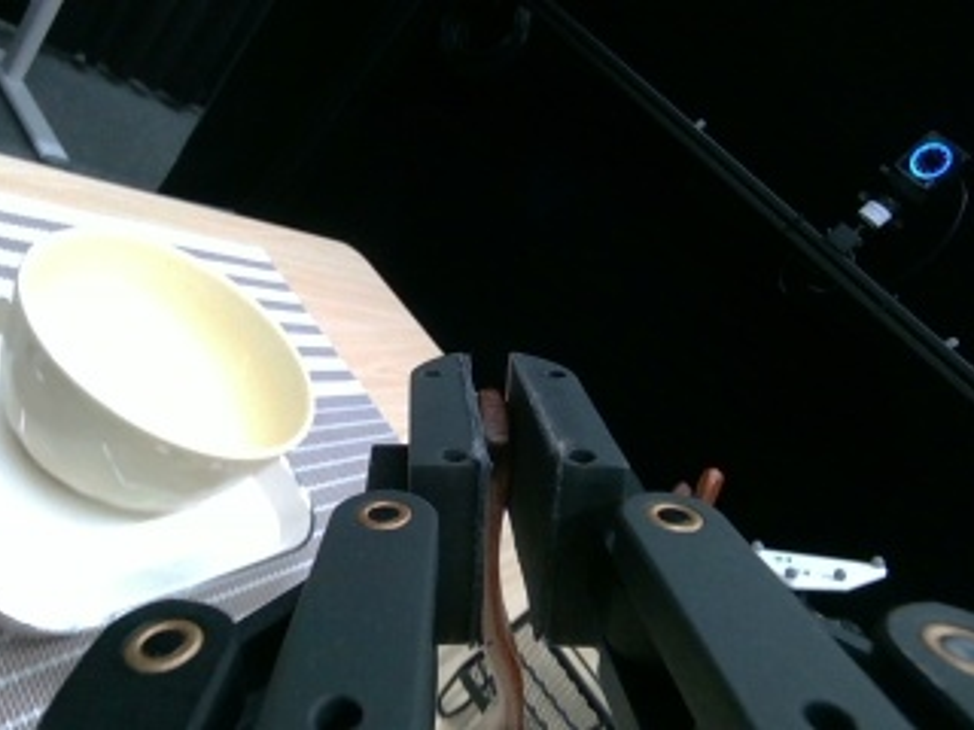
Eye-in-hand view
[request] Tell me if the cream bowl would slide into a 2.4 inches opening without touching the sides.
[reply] no
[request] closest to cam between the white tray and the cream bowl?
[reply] white tray
